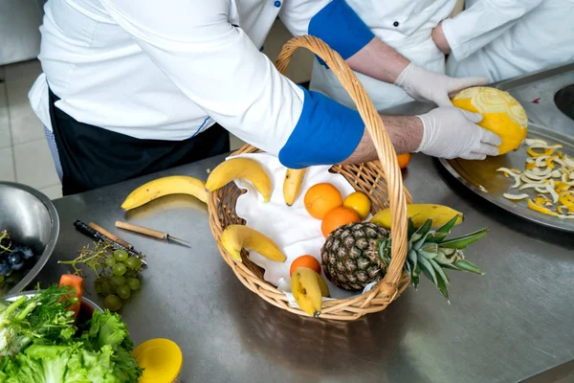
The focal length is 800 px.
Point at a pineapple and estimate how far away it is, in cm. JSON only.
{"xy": [372, 254], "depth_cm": 131.9}
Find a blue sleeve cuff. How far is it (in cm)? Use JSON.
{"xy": [322, 133], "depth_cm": 136.4}
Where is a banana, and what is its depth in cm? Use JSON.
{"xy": [421, 214], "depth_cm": 139.9}
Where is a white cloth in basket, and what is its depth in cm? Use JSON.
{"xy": [287, 220], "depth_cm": 151.5}
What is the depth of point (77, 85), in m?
1.62
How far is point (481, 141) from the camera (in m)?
1.62
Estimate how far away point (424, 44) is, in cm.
200.1
